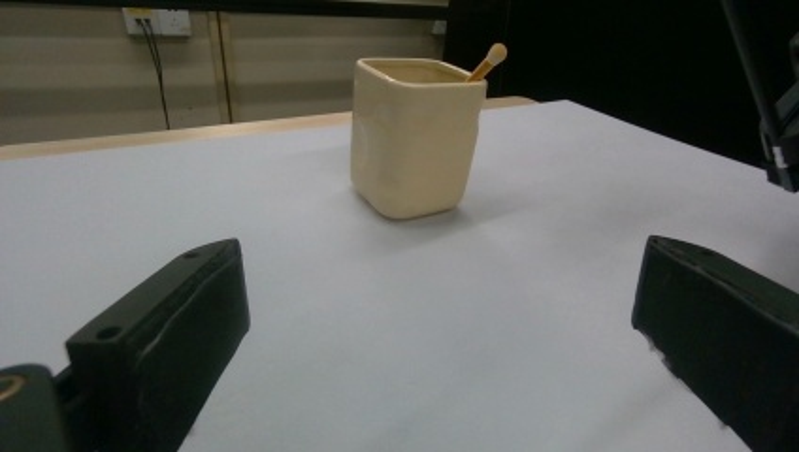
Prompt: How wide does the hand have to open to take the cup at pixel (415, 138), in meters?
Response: Approx. 0.096 meters.

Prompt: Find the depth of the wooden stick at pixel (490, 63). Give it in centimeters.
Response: Approx. 29.1 centimeters.

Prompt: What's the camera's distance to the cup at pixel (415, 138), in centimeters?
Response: Approx. 28.5 centimeters.

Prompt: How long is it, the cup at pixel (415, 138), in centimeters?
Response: Approx. 13.6 centimeters.

